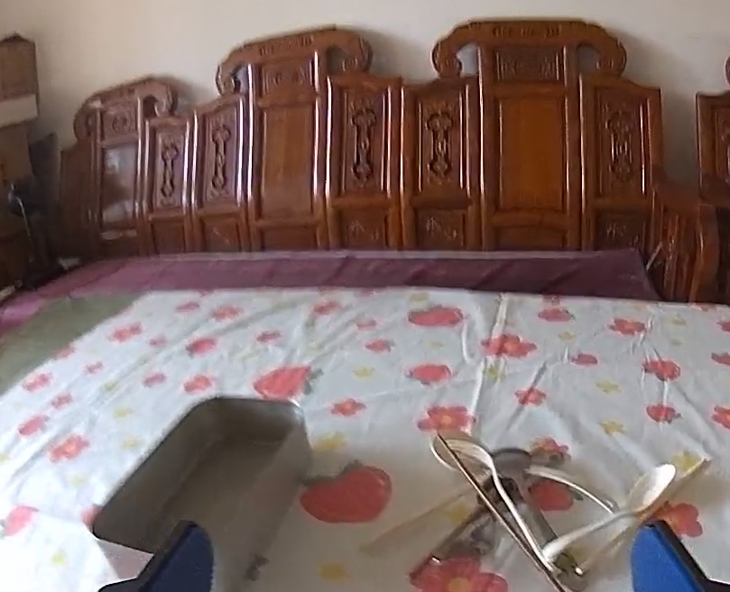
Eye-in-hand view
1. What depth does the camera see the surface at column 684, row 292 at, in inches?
Around 36 inches.
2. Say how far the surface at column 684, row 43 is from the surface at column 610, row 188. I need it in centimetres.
Around 49 centimetres.
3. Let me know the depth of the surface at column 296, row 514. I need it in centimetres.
I'd say 43 centimetres.
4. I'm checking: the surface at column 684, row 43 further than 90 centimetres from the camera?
Yep.
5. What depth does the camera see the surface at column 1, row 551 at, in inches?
Estimated at 16 inches.
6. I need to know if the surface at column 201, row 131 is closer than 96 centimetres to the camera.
Nope.
